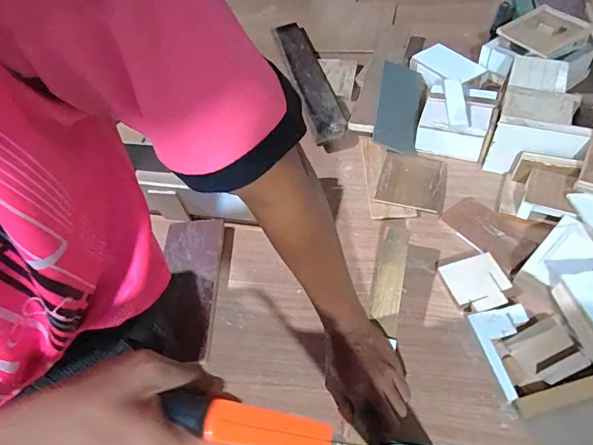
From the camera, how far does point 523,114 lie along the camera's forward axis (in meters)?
0.645

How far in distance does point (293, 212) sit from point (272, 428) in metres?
0.159

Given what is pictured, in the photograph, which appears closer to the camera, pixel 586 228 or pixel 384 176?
pixel 586 228

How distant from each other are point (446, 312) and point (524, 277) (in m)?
0.112

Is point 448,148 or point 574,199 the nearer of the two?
point 574,199

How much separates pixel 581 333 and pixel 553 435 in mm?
119

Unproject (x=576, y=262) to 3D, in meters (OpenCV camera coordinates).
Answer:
(0.364, 0.053, 0.538)

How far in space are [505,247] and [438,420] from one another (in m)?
0.272

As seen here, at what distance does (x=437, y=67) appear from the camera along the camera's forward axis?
2.845ft

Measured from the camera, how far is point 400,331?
57.8cm

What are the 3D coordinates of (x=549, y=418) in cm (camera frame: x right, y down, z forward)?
(29.3, 22.7, 47.9)

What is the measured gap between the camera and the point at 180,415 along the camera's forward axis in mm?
250

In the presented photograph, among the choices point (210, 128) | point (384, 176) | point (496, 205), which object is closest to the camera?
point (210, 128)

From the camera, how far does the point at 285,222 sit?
1.119 feet

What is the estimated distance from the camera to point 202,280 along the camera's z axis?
25.08 inches

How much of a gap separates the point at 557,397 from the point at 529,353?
55 millimetres

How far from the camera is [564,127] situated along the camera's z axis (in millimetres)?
615

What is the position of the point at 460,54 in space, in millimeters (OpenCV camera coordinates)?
(349, -357, 879)

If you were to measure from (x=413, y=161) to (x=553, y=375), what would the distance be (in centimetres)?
39.1

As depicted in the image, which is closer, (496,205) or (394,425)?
(394,425)

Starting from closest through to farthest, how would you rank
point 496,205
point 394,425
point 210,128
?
point 210,128 → point 394,425 → point 496,205

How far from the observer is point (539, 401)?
49.2cm

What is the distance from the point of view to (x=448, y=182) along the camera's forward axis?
28.06 inches
